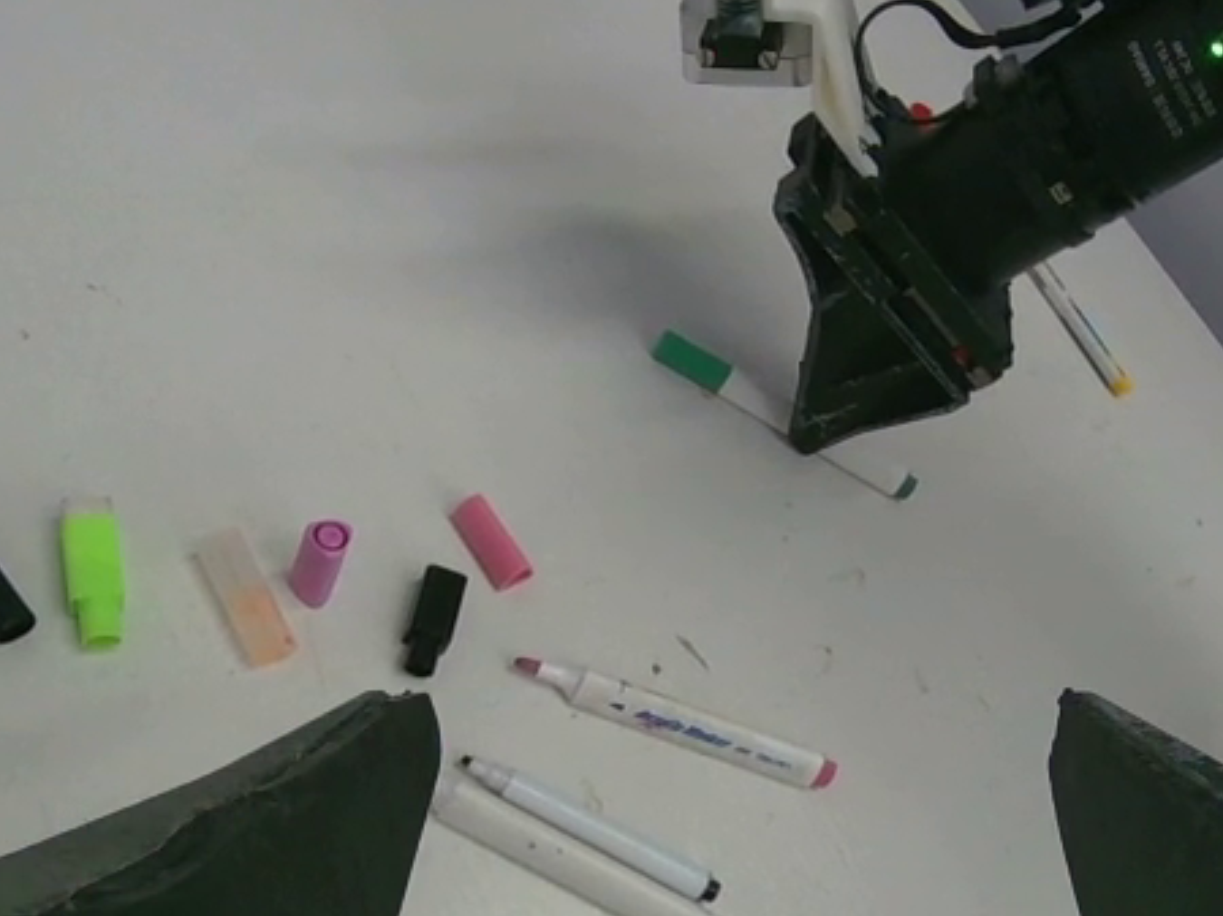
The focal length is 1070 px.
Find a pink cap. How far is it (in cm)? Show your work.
Position in the image: (476, 523)
Edge pixels: (464, 501), (517, 583)
Size in pixels = √((517 − 464)² + (583 − 501)²) = 98 px
Real size ≈ 3.2 cm
Depth = focal length × real size / size in pixels = 1070 × 3.2 / 98 = 34.9 cm
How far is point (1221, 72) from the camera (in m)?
0.291
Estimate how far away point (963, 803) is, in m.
0.391
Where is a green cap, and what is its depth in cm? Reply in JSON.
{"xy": [91, 525], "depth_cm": 27.7}
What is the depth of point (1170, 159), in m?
0.310
